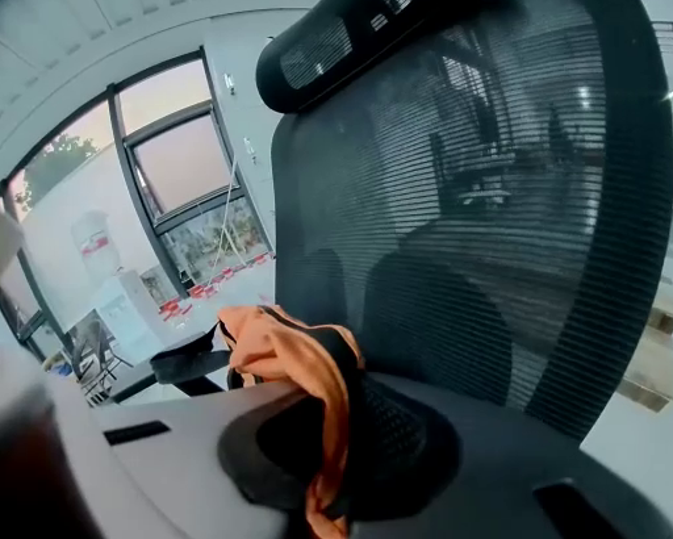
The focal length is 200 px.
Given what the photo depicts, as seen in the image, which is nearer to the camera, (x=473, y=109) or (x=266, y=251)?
(x=473, y=109)

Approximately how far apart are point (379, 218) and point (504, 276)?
137mm

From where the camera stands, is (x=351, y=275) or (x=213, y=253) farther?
(x=213, y=253)

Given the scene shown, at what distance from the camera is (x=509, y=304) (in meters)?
0.119

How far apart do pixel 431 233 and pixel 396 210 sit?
0.047m

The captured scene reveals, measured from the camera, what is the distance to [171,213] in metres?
1.493

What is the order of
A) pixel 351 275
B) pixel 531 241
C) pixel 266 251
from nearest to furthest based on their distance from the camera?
pixel 531 241, pixel 351 275, pixel 266 251

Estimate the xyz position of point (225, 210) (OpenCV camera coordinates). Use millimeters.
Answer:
(-1002, -525, 1658)

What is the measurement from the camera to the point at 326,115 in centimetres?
25.2

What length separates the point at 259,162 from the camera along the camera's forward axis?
1.073 m

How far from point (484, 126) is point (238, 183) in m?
2.004

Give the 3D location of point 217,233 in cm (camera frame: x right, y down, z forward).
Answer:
(-112.9, -34.3, 175.0)

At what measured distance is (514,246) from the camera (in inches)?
4.57

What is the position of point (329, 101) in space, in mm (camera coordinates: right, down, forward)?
(-14, -246, 244)

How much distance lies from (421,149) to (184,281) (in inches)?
82.30

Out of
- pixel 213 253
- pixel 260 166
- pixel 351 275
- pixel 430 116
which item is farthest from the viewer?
pixel 213 253

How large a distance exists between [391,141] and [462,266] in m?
0.147

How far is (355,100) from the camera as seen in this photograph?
207 millimetres

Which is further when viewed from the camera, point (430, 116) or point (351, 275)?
point (351, 275)

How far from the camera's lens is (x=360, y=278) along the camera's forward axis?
23.4 cm

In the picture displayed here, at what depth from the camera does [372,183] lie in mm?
217

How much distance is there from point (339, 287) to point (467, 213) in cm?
17.3

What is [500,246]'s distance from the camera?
0.125m
